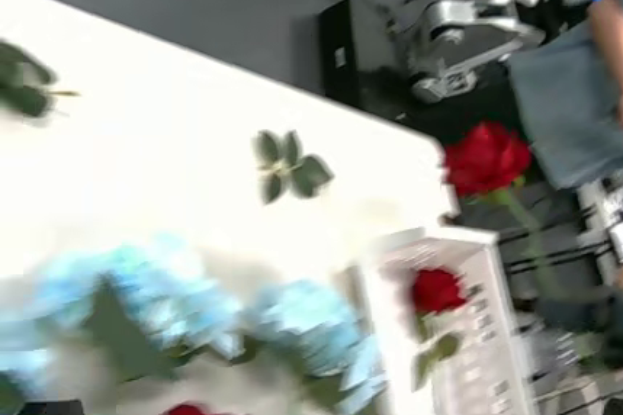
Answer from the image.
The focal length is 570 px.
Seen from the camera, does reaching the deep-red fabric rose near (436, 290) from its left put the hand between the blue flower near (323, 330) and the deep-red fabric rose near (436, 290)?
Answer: yes
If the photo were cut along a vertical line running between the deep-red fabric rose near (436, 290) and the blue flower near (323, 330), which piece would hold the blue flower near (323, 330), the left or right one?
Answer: left
